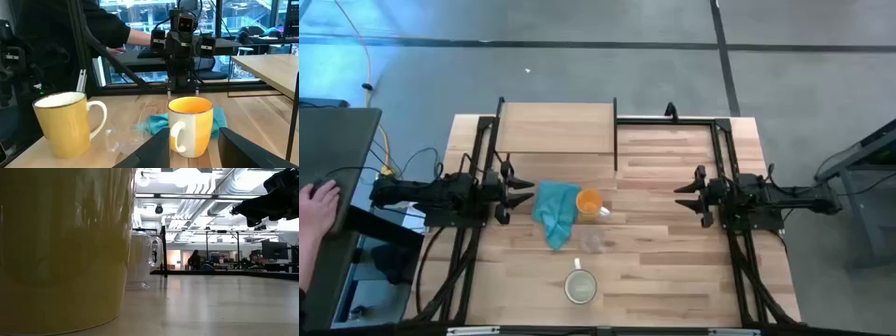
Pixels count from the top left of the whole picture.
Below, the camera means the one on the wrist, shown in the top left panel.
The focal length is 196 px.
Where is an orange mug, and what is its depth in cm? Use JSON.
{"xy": [192, 125], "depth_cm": 34.4}
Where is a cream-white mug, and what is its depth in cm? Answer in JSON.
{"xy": [66, 122], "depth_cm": 37.6}
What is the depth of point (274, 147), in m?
0.404
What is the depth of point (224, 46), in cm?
109.3
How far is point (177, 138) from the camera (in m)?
0.359
